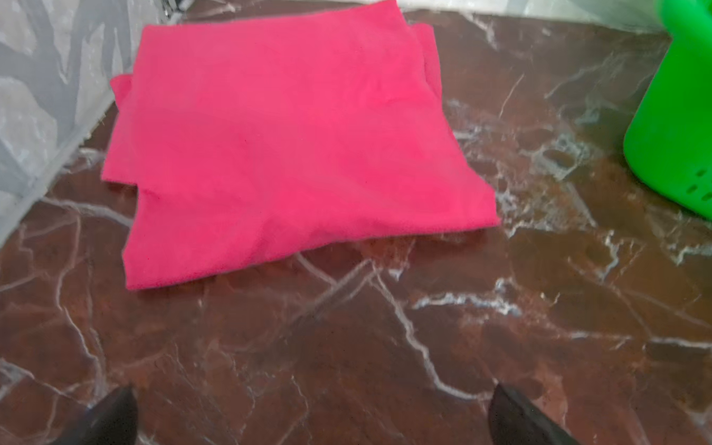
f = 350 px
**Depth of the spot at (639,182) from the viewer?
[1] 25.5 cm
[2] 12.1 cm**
1

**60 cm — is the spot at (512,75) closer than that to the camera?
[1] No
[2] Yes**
2

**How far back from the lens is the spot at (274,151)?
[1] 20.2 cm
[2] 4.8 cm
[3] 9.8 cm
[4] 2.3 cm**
1

